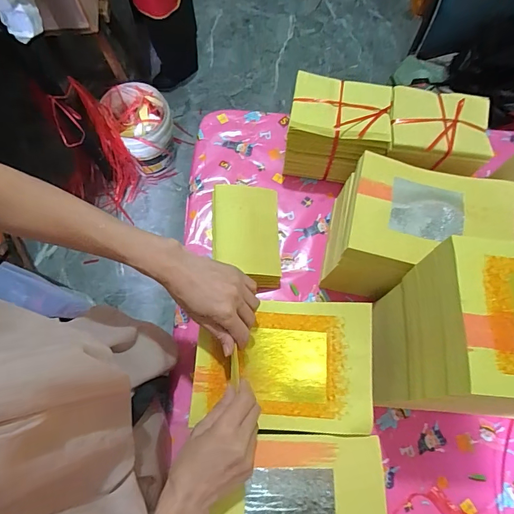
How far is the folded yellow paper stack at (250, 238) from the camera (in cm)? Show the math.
Opposite edges: (258, 187), (258, 291)
Actual span ≈ 18.1 cm
Span in pixels = 291 - 187 = 104 px
Focal length ≈ 360 px
Distance = focal length * actual span / span in pixels = 360 * 18.1 / 104 = 62.7 cm
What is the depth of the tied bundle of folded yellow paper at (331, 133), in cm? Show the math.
Opposite edges: (348, 81), (334, 182)
Actual span ≈ 18.4 cm
Span in pixels = sqrt((348 - 334)^2 + (182 - 81)^2) = 102 px
Distance = focal length * actual span / span in pixels = 360 * 18.4 / 102 = 64.9 cm
